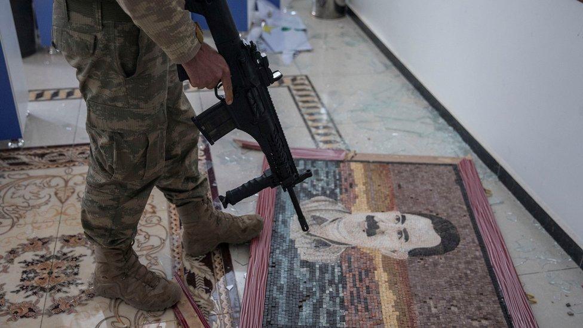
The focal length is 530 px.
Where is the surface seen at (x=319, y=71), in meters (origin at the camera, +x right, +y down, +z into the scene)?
(0.16, -0.52, 3.03)

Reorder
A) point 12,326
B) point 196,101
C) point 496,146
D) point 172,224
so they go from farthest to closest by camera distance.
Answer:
point 196,101, point 496,146, point 172,224, point 12,326

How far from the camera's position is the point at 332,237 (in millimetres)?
1822

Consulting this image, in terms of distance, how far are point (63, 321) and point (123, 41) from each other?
822 mm

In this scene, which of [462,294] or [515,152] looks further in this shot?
[515,152]

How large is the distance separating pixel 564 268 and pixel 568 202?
23 cm

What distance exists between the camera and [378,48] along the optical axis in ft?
10.9

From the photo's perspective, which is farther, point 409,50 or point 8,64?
point 409,50

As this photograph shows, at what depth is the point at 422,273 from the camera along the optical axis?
1.69m

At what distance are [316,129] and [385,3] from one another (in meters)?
1.15

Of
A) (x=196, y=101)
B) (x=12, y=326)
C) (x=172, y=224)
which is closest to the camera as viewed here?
(x=12, y=326)

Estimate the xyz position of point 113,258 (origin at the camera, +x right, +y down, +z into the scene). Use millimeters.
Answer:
(-501, 266, 1499)

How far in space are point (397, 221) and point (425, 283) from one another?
0.30m

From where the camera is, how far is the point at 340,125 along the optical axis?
2.53 metres

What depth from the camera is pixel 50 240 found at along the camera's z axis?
5.85 ft

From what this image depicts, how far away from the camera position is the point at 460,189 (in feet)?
6.82

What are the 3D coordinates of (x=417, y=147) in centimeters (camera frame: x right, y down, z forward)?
(56, -7, 237)

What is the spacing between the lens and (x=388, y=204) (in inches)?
78.3

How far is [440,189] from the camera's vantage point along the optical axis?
2066mm

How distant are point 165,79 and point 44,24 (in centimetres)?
206

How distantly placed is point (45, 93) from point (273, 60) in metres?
1.25

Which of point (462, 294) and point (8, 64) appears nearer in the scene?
point (462, 294)

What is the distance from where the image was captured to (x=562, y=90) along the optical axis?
71.6 inches
